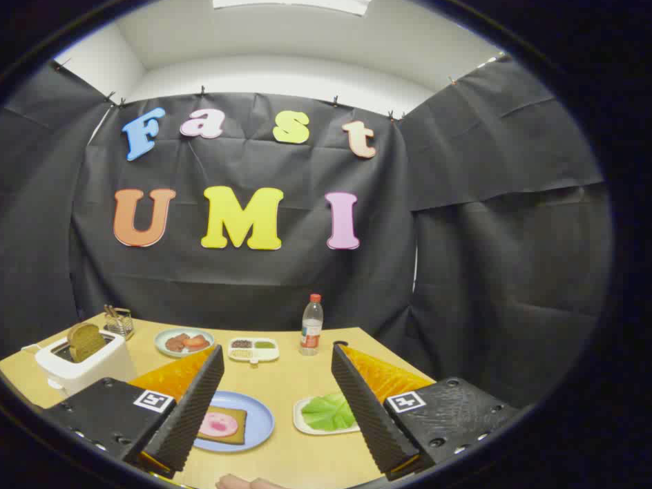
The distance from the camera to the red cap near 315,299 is 65.4 centimetres.
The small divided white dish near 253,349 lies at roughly 60.6 centimetres from the camera.
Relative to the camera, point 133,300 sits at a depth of 68.7 centimetres.
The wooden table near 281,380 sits 47.2 centimetres from the camera.
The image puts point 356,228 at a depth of 110.1 centimetres.
